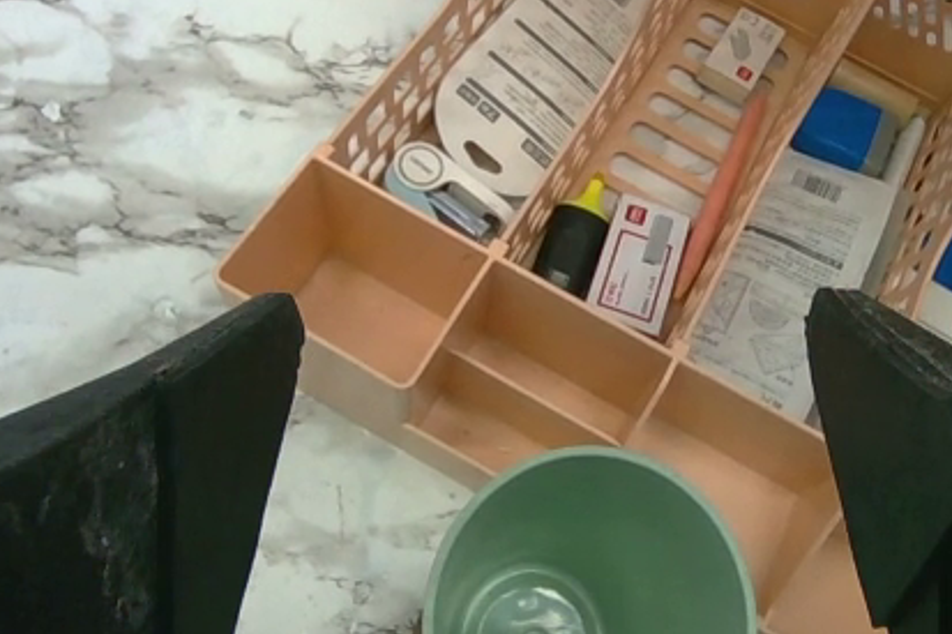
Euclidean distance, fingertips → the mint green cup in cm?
23.8 cm.

